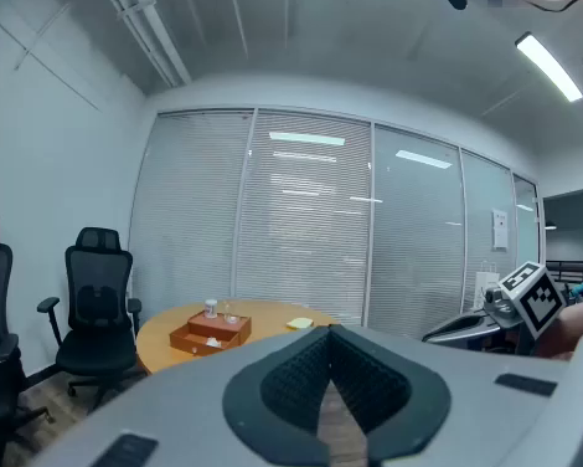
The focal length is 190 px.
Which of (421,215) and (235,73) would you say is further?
(235,73)

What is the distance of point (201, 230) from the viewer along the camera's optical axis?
4.907ft

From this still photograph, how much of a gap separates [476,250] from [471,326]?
78.93 inches

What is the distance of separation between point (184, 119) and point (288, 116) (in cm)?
102.3

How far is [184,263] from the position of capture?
148.7 cm

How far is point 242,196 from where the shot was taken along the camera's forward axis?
1.49m

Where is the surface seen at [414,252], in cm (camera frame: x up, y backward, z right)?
(-17.6, -139.7, 105.9)

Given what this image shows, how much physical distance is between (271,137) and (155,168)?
1118 millimetres

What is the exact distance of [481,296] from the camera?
0.86 meters

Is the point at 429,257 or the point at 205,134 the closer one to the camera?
the point at 429,257

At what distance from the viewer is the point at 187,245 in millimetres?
1494

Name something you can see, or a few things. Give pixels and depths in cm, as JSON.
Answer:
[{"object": "box", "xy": [209, 333], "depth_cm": 70.3}]

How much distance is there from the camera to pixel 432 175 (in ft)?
4.69

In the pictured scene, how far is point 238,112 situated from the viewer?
5.076 feet

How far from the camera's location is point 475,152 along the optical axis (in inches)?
54.97

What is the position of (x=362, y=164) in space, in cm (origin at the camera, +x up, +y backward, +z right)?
(59.5, -146.1, 59.9)

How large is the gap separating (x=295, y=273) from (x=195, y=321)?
838 mm
